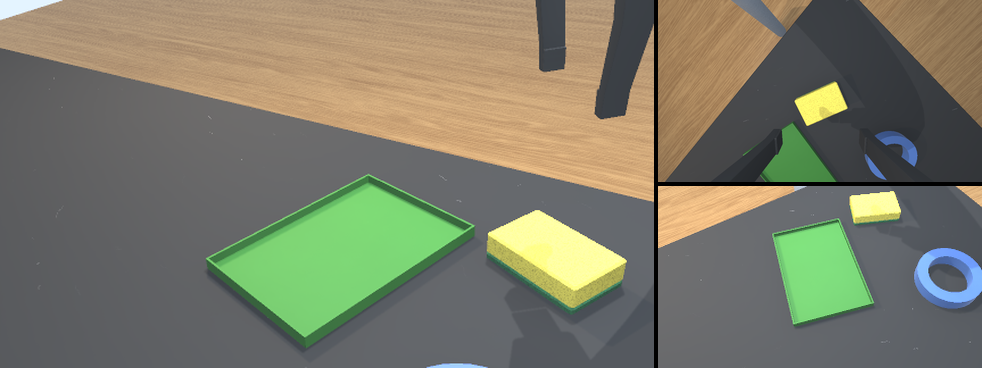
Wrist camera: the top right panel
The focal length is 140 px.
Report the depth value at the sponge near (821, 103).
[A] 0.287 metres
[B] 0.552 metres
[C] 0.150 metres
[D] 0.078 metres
A
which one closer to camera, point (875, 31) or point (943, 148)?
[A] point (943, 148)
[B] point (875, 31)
B
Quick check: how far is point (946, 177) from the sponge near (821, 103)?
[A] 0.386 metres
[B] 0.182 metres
A
